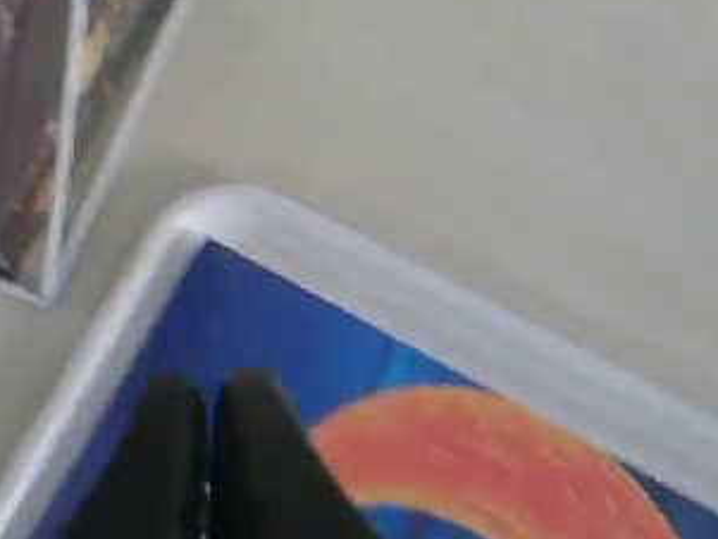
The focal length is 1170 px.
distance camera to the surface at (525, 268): 15.3 inches.
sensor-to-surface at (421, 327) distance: 14.7 inches.
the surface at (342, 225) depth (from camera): 15.3 inches.
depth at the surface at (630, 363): 15.0 inches.
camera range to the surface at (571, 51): 16.6 inches.
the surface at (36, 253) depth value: 14.3 inches.
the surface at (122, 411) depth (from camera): 14.0 inches.
